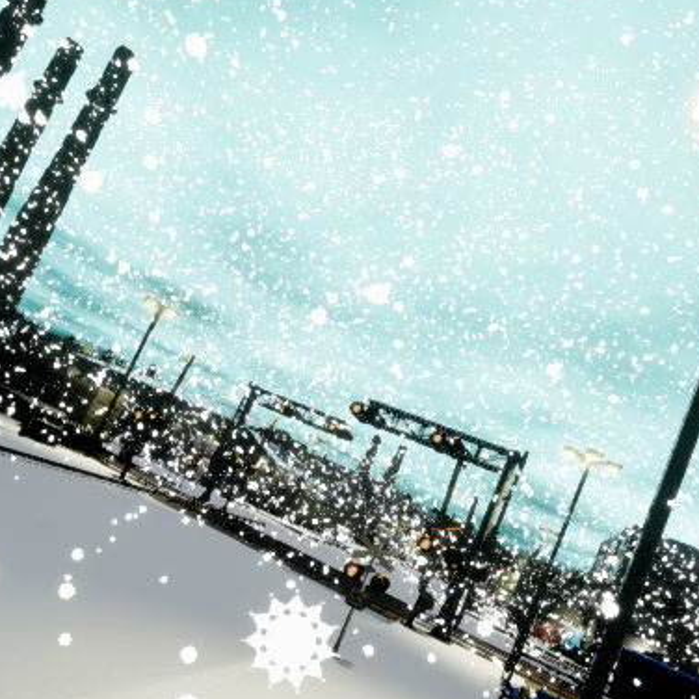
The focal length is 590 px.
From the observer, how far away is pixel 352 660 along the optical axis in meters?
13.2

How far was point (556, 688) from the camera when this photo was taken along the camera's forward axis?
25.7 meters

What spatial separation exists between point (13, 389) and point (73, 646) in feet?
111

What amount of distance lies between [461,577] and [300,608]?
2609 centimetres

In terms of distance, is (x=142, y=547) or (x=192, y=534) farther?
(x=192, y=534)

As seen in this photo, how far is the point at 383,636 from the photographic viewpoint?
1862cm

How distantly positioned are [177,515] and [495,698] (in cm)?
1685

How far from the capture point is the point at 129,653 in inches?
327

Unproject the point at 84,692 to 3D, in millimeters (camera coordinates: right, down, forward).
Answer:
(-3213, 4174, 6514)

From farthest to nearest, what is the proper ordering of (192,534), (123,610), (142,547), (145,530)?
(192,534), (145,530), (142,547), (123,610)

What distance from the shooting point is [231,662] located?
385 inches

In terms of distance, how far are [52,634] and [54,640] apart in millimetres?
183

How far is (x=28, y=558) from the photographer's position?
10623 mm

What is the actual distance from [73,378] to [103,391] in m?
2.33

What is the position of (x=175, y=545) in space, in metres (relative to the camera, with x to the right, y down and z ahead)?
(-5.99, 6.83, 19.31)

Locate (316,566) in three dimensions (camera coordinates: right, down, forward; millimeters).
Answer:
(-1921, 12533, 32476)

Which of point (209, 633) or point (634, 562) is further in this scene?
point (209, 633)

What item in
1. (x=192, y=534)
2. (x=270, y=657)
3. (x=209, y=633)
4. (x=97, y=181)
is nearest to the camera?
(x=270, y=657)

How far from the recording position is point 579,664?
50570mm

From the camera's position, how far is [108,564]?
1292cm

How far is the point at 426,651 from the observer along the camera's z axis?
1962 cm

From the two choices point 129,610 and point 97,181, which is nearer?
point 97,181

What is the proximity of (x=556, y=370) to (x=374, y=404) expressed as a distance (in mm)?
24250
